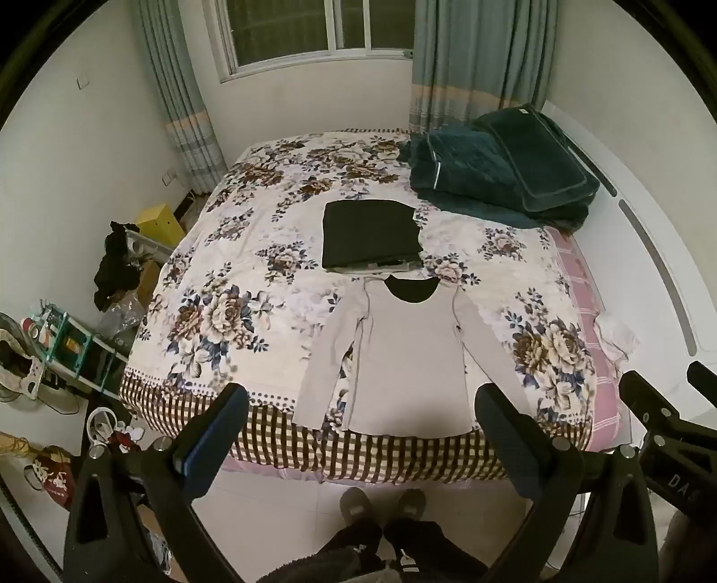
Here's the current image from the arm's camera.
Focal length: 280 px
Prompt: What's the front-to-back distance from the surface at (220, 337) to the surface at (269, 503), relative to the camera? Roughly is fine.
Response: 8 in

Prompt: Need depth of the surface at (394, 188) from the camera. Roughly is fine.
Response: 47 in

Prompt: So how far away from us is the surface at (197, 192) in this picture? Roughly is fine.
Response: 86 in

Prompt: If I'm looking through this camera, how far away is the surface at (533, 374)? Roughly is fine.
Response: 27 in

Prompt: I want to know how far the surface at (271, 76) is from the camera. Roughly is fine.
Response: 56 in

